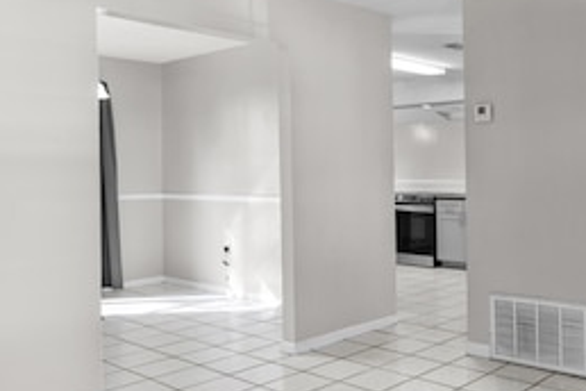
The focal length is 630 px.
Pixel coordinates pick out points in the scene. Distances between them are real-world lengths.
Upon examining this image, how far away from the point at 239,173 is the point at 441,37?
2.65m

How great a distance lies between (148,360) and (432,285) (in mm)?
3572

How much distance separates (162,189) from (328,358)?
4287mm

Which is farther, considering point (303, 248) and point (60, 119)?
point (303, 248)

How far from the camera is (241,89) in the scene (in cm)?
703

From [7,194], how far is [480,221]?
2.87 m

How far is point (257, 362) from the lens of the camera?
4712 millimetres

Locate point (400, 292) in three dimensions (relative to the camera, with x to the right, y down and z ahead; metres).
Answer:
(1.27, 1.08, 7.06)

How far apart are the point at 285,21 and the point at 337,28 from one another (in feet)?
1.76

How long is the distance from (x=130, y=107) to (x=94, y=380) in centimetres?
470

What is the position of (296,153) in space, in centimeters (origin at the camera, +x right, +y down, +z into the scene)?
(7, -33, 484)

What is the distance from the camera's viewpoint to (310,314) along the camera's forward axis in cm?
492

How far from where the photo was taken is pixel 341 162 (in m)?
5.13

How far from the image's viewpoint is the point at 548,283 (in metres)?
3.98

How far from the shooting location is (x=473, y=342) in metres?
4.48

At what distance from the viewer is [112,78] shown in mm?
7915

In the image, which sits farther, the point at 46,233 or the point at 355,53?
the point at 355,53

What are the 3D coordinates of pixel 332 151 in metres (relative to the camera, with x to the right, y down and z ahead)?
(0.36, -0.36, 5.07)

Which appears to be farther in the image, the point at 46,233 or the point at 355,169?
the point at 355,169

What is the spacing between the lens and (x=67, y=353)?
3874 millimetres

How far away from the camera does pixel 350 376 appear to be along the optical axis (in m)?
4.23
